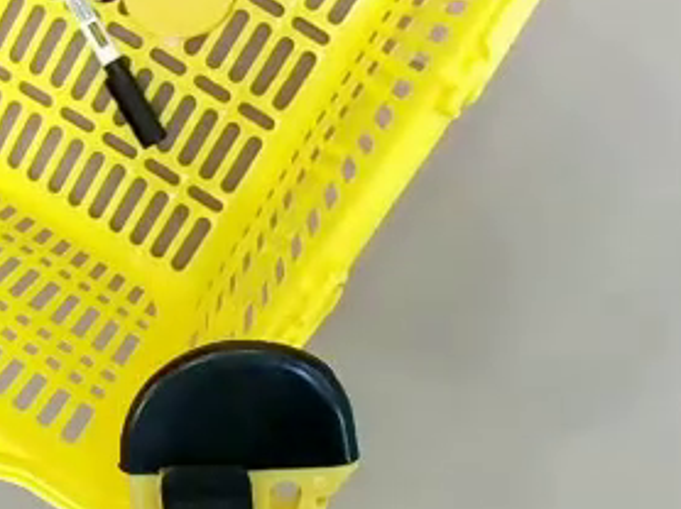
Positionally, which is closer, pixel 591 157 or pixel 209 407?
pixel 209 407

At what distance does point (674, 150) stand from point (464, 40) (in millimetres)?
250

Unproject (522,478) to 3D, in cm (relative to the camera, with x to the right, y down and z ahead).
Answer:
(11.6, 13.4, 52.8)

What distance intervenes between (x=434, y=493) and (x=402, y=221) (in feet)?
0.56

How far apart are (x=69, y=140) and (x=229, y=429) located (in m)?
0.38

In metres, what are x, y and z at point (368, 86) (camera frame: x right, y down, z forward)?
(0.013, -0.071, 0.374)

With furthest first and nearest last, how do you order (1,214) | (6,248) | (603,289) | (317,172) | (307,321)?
(603,289) > (1,214) > (6,248) > (317,172) > (307,321)

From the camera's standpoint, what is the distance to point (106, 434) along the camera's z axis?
14.25 inches

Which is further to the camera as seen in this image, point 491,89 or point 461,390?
point 461,390

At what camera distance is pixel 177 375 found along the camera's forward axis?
4.74 inches

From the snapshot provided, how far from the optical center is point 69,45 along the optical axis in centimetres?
46.1

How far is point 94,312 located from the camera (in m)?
0.43

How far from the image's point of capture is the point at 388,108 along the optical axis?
1.055 feet

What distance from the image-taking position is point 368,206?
11.74 inches

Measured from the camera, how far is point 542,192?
0.49 meters

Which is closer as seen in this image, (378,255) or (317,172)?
(317,172)

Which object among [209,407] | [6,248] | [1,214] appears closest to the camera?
[209,407]

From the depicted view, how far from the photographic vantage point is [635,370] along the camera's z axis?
511mm

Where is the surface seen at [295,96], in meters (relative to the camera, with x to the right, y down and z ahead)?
(-0.022, -0.084, 0.467)

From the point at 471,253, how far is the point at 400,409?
0.10m

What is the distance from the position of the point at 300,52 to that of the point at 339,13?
0.03 meters

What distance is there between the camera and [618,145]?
479mm

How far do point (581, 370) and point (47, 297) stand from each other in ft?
1.00
